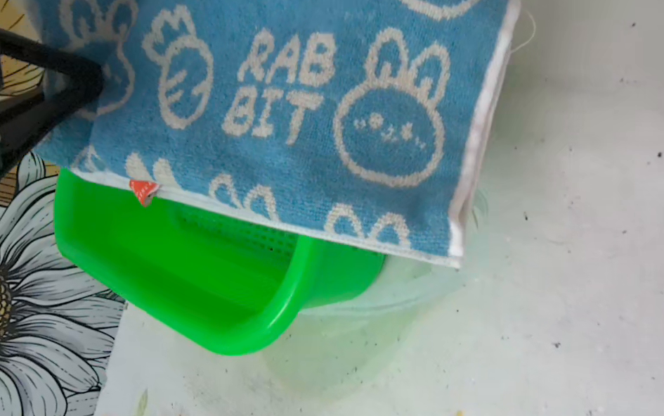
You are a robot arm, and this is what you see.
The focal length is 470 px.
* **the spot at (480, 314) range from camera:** 25.5cm
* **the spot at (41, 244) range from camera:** 58.7cm
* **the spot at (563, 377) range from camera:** 21.4cm
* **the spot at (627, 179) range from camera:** 21.1cm
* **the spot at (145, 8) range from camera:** 27.3cm
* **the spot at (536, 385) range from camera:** 22.3cm
